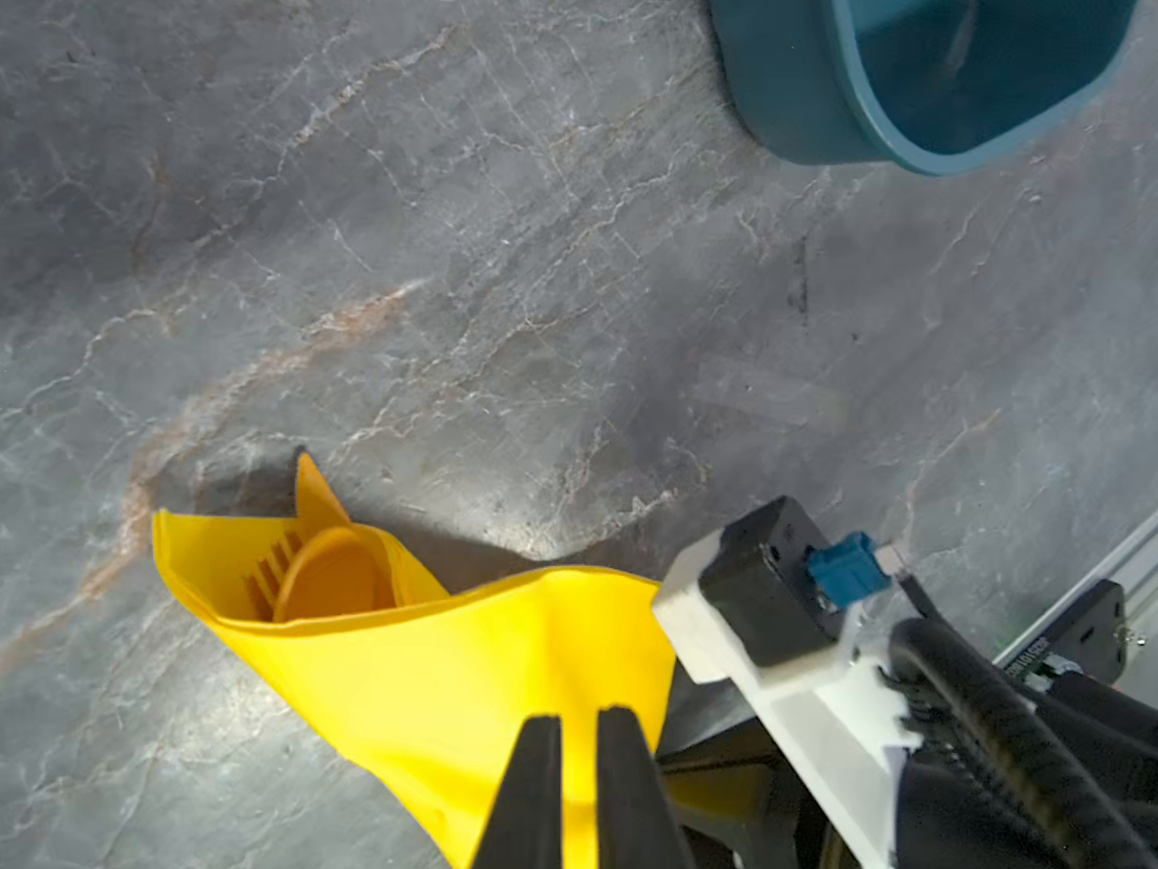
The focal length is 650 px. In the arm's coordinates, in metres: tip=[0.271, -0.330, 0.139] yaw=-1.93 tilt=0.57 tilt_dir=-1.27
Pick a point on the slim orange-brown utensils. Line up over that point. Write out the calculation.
Slim orange-brown utensils: at (324, 580)
Where the gripper would land: (380, 509)
Gap right in the picture ~ -0.019 m
Gap up in the picture ~ -0.015 m
Picture right, in the arm's axes = (cos(yaw), sin(yaw)) = (cos(-1.93), sin(-1.93)) = (-0.352, -0.936)
Picture up, in the arm's axes = (-sin(yaw), cos(yaw)) = (0.936, -0.352)
Move = gap right * picture right + gap up * picture up = -0.019 * (-0.352, -0.936) + (-0.015) * (0.936, -0.352) = (-0.007, 0.023) m
Goal = tip + move = (0.271, -0.330) + (-0.007, 0.023) = (0.264, -0.307) m
Distance to move = sqrt((-0.007)**2 + 0.023**2) = 0.024 m
Lined up before moving (within 0.02 m)? 0.024 >= 0.02, so no
